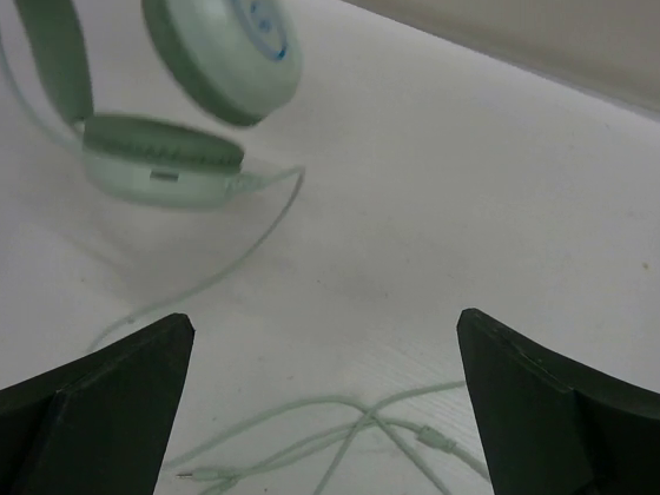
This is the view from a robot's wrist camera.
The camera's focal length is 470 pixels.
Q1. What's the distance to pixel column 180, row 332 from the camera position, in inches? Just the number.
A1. 5.5

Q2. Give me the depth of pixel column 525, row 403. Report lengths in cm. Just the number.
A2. 9.5

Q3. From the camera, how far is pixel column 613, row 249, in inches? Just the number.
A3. 18.0

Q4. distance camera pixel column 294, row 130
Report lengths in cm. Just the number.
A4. 53.3

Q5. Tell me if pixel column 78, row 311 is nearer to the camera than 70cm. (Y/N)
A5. Y

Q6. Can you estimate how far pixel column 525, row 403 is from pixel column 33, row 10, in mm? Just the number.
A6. 368

